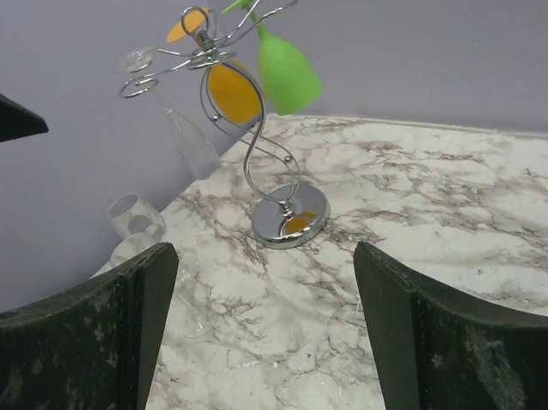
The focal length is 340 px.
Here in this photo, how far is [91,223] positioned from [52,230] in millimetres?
75

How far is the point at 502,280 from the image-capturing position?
40.8 cm

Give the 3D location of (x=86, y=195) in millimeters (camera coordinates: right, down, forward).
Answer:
(-404, -20, 725)

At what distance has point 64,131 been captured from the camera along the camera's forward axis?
0.672 m

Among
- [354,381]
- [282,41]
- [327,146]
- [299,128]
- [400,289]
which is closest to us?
[400,289]

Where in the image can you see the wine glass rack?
[290,216]

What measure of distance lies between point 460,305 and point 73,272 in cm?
83.2

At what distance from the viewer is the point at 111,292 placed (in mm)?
92

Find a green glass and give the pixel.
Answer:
(287, 70)

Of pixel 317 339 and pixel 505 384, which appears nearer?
pixel 505 384

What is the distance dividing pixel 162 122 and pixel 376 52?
502mm

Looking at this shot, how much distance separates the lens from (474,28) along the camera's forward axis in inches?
20.39

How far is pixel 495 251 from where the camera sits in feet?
1.438

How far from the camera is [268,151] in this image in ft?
2.714

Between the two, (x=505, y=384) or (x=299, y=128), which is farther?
(x=299, y=128)

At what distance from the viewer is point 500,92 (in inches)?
22.05

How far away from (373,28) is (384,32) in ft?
0.069

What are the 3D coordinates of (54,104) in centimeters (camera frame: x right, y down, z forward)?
(-42.3, -19.5, 65.1)

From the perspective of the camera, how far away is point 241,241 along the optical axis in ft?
2.073

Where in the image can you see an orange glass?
(232,94)
